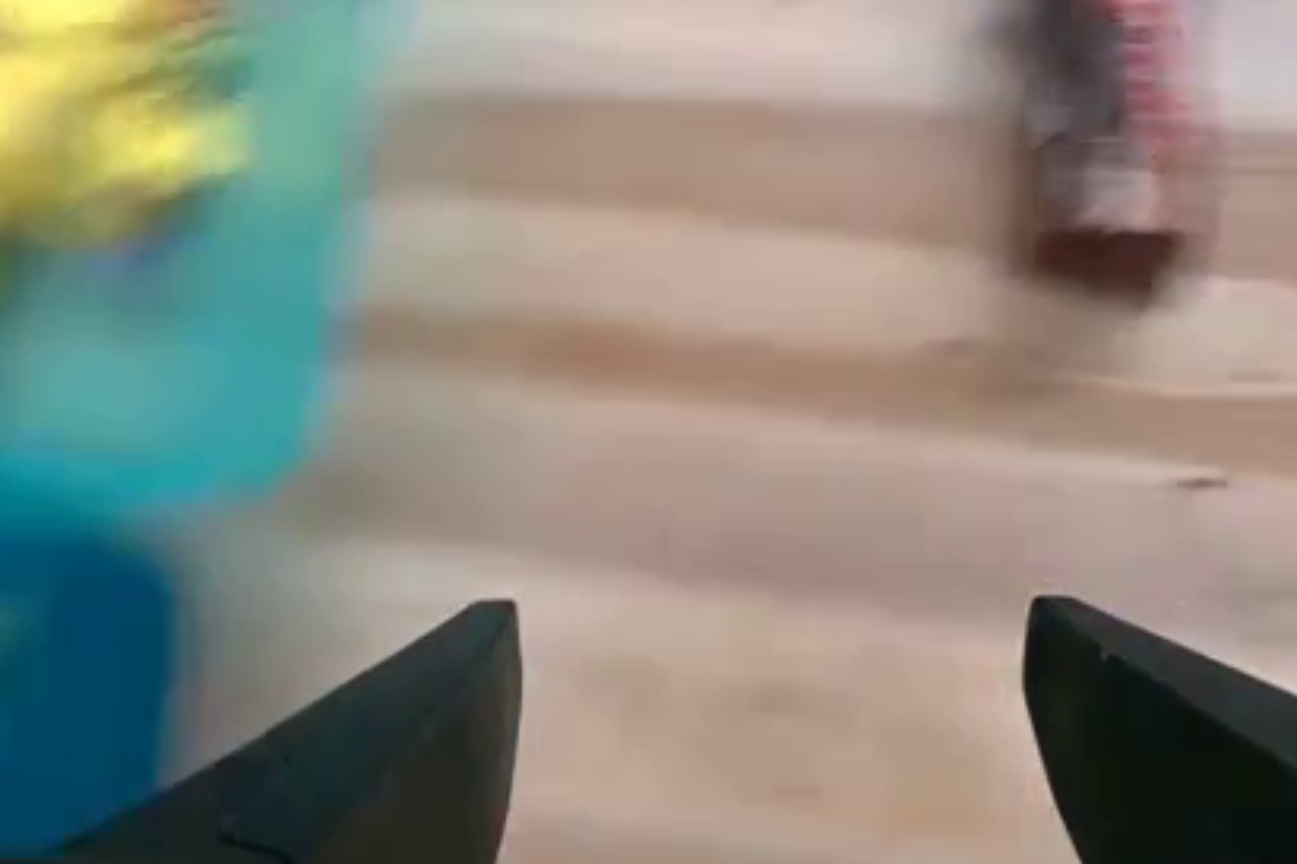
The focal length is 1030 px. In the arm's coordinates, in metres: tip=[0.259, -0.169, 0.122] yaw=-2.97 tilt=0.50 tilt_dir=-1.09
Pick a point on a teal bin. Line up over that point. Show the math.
Teal bin: at (134, 384)
Where the gripper would land: (828, 610)
Gap right in the picture ≈ -0.176 m
Gap up in the picture ≈ 0.055 m
Picture right, in the arm's axes = (cos(yaw), sin(yaw)) = (cos(-2.97), sin(-2.97)) = (-0.985, -0.171)
Picture up, in the arm's axes = (-sin(yaw), cos(yaw)) = (0.171, -0.985)
Move = gap right · picture right + gap up · picture up = -0.176 · (-0.985, -0.171) + 0.055 · (0.171, -0.985) = (0.183, -0.024) m
Goal = tip + move = (0.259, -0.169) + (0.183, -0.024) = (0.442, -0.193) m
Length of the move = √(0.183² + (-0.024)²) = 0.185 m
Lined up before moving (within 0.02 m)? 0.185 ≥ 0.02, so no
